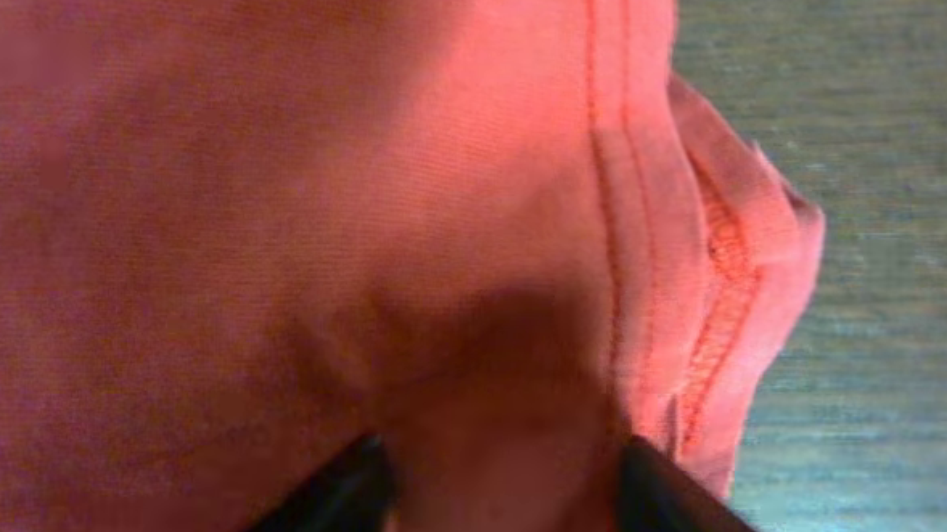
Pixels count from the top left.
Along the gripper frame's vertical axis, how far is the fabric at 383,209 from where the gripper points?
It's 4 centimeters up.
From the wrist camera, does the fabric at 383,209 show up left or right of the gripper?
I'm going with left.
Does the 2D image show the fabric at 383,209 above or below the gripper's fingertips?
The fabric at 383,209 appears above the gripper's fingertips in the 2D image.
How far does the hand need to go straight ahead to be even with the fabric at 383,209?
Still 2 centimeters.
